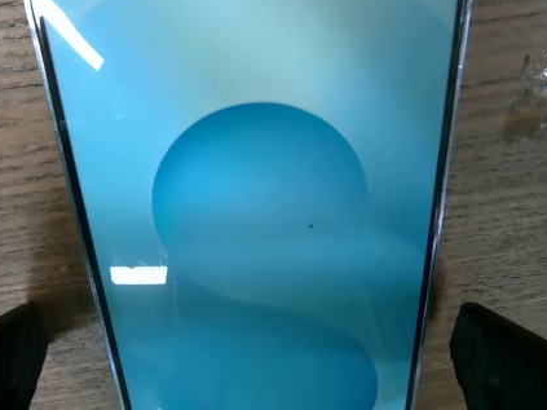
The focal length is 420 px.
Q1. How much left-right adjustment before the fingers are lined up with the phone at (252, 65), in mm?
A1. right: 1 mm

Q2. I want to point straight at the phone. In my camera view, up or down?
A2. up

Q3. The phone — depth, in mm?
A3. 75 mm

